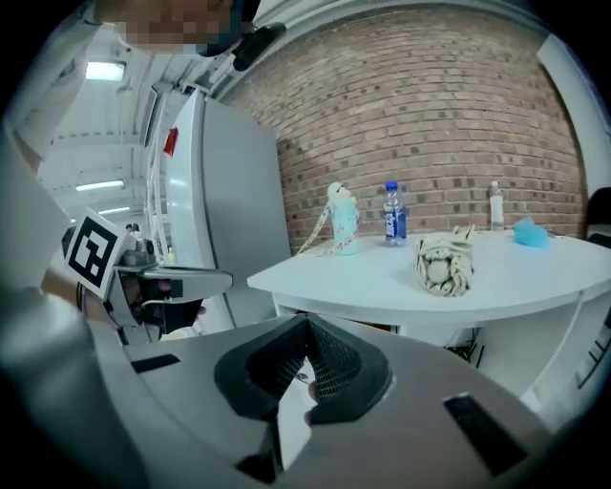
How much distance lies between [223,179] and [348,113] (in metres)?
0.737

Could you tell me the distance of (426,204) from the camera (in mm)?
554

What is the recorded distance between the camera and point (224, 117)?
0.489 m

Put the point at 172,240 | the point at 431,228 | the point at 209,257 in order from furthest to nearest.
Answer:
the point at 172,240
the point at 431,228
the point at 209,257

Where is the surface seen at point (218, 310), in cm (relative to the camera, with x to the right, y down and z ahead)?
(-34.6, 26.2, 48.7)

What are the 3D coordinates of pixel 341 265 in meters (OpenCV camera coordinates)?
(0.087, 0.053, 0.357)

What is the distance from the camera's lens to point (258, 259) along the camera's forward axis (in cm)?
68.7

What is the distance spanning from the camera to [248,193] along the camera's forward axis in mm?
643

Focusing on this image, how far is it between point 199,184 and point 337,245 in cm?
53.2

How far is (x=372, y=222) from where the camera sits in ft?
2.305

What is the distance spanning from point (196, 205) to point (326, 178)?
2.140ft

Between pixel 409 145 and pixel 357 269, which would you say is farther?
pixel 409 145

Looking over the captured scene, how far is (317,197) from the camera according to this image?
82.6 cm

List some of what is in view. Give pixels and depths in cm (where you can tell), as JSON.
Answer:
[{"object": "small clear bottle", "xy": [495, 203]}, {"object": "water bottle", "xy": [392, 224]}, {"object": "pale teal flask", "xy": [342, 229], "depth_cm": 41.2}]

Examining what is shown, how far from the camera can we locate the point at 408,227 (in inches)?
24.36

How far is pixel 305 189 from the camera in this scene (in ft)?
2.811

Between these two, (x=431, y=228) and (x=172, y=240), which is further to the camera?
(x=172, y=240)
